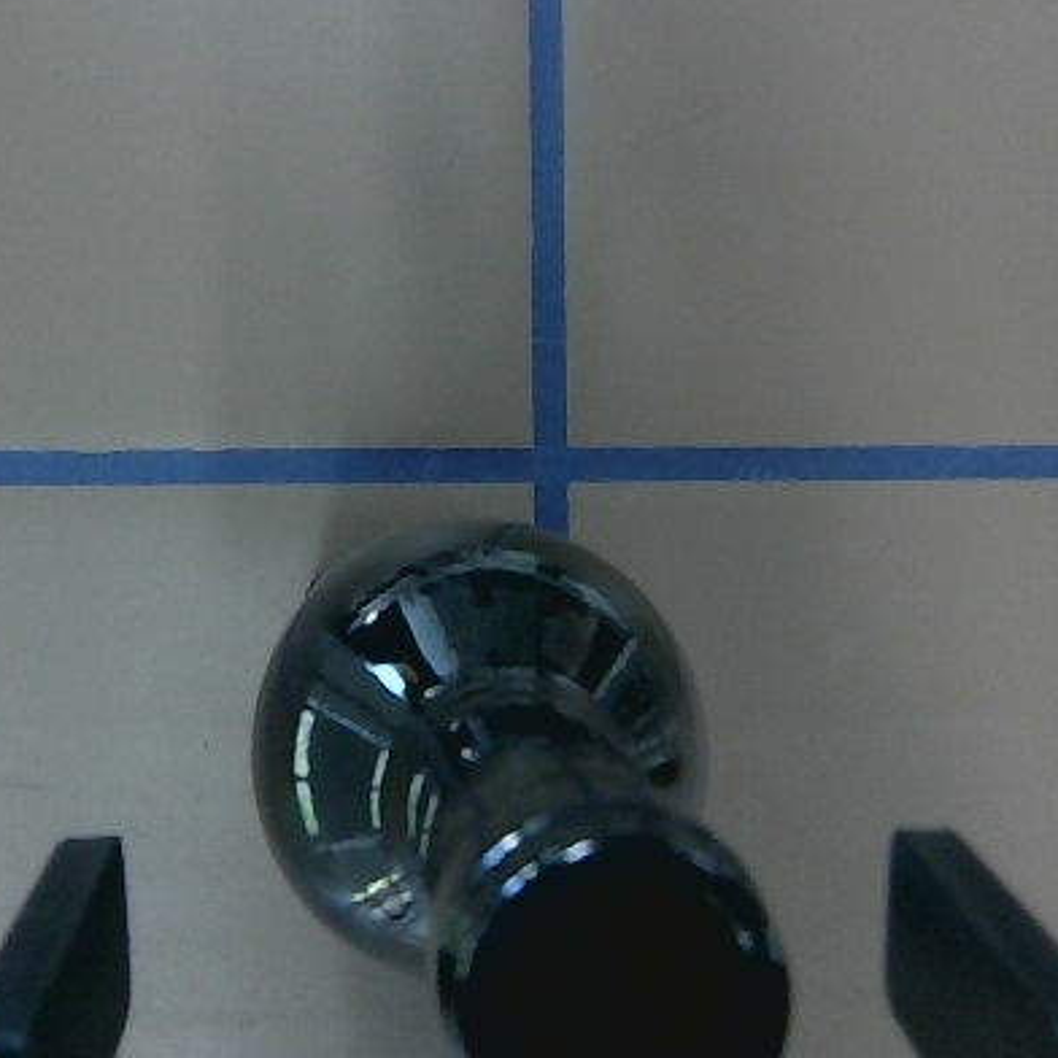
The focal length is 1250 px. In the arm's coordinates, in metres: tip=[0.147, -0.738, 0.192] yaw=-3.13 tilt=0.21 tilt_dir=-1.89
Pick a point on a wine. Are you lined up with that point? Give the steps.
Wine: at (462, 732)
Where the gripper would land: (498, 862)
Error right in the picture ≈ -0.005 m
Error up in the picture ≈ 0.017 m
Picture right, in the arm's axes = (cos(yaw), sin(yaw)) = (cos(-3.13), sin(-3.13)) = (-1.000, -0.012)
Picture up, in the arm's axes = (-sin(yaw), cos(yaw)) = (0.012, -1.000)
Move = error right × picture right + error up × picture up = -0.005 × (-1.000, -0.012) + 0.017 × (0.012, -1.000) = (0.005, -0.017) m
Goal = tip + move = (0.147, -0.738) + (0.005, -0.017) = (0.152, -0.755) m
Distance to move = √(0.005² + (-0.017)²) = 0.018 m
Lined up (within 0.02 m)? 0.018 < 0.02, so yes
